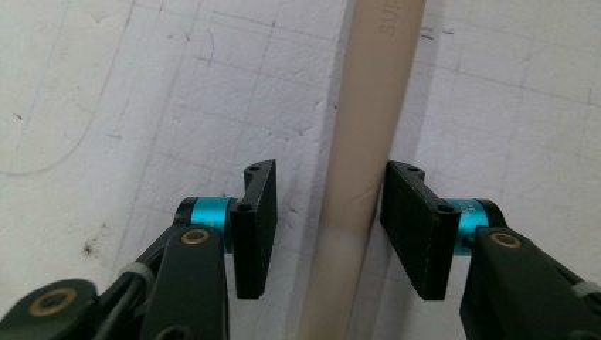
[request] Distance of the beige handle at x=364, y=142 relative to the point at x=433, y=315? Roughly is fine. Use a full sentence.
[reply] The point at x=433, y=315 and the beige handle at x=364, y=142 are 6 centimeters apart.
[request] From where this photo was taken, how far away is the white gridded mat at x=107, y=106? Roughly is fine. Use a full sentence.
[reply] The estimated depth of the white gridded mat at x=107, y=106 from the camera is 12 centimeters.
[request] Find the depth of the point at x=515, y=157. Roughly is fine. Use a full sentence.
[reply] The picture puts the point at x=515, y=157 at a depth of 11 centimeters.
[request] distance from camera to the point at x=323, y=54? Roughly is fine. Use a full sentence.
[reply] The camera sees the point at x=323, y=54 at a depth of 12 centimeters.
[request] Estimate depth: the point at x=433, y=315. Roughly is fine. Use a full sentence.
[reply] The distance from the camera to the point at x=433, y=315 is 10 centimeters.
